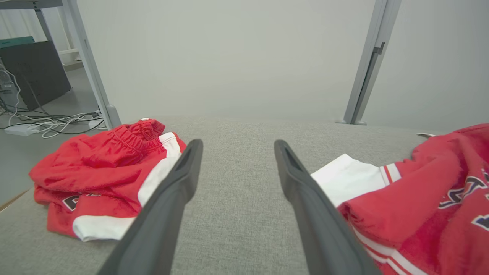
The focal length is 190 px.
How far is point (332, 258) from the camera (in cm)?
5.1
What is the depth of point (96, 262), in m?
0.162
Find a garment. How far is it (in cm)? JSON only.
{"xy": [97, 178], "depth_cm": 19.9}
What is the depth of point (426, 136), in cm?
34.3
